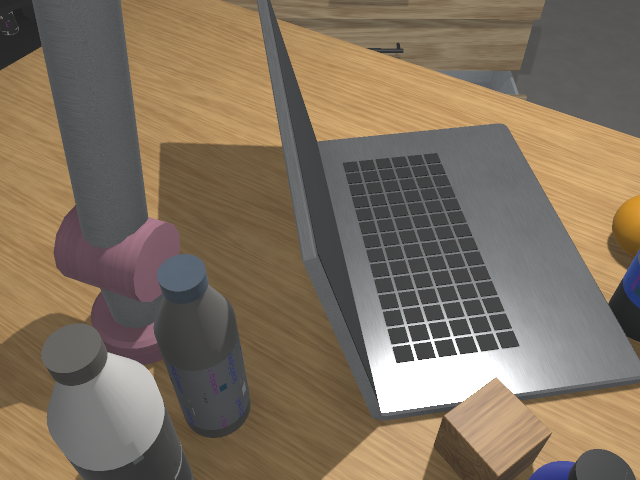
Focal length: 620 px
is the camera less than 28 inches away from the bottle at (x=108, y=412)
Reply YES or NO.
YES
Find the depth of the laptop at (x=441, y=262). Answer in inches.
The camera is 23.9 inches from the laptop at (x=441, y=262).
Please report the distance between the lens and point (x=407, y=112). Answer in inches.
Its depth is about 31.1 inches.
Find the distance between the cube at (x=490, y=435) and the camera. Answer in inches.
Its depth is about 17.5 inches.
